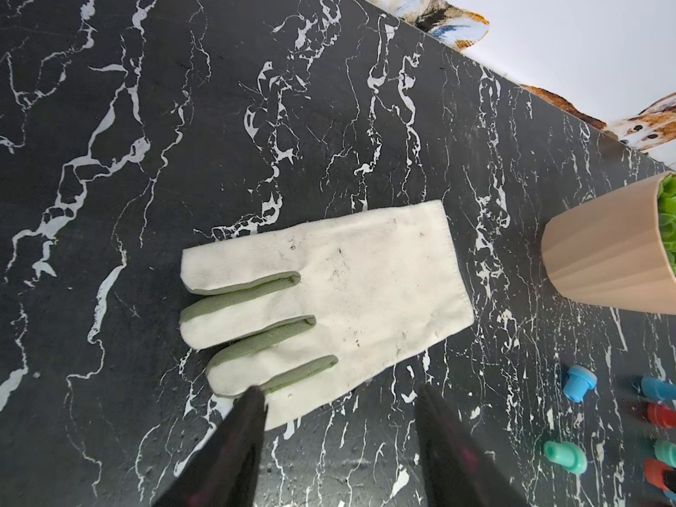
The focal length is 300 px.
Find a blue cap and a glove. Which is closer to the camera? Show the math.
Blue cap: pixel (582, 382), depth ≈ 34.5 cm
Glove: pixel (333, 296), depth ≈ 25.4 cm
Compare the depths: 25.4 < 34.5
Closer to the camera: glove
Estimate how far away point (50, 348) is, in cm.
18.5
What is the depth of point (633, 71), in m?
0.442
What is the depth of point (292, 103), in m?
0.286
